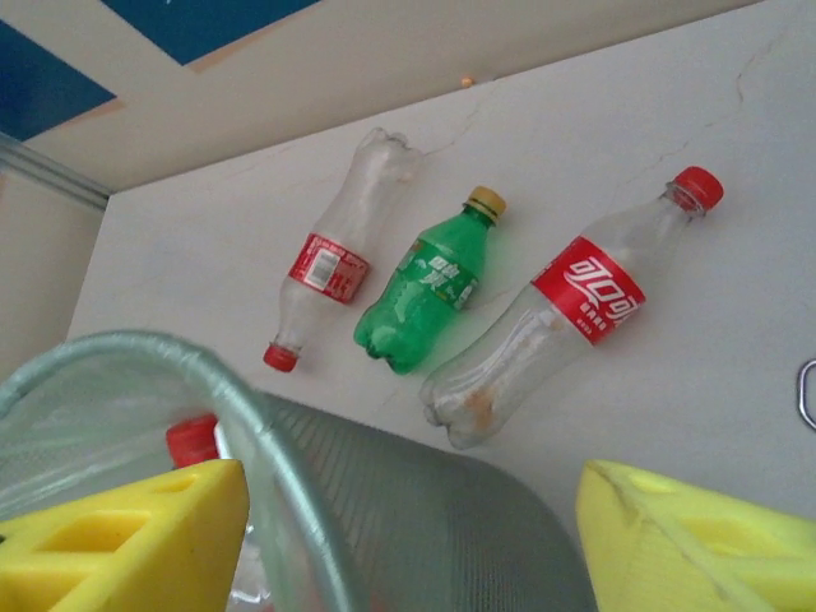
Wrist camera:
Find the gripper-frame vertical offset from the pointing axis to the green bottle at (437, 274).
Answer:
7.7 cm down
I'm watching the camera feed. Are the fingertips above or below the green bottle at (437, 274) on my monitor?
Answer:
below
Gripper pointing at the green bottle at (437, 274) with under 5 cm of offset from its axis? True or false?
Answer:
false
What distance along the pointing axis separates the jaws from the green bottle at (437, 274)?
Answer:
28.0 cm
